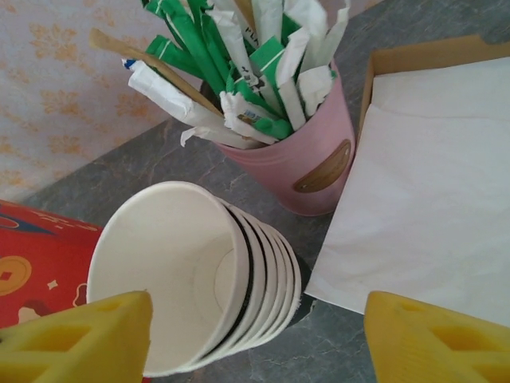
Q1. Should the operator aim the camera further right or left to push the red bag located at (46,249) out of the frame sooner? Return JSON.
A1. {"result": "right"}

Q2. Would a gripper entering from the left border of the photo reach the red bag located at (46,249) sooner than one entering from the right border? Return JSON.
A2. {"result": "yes"}

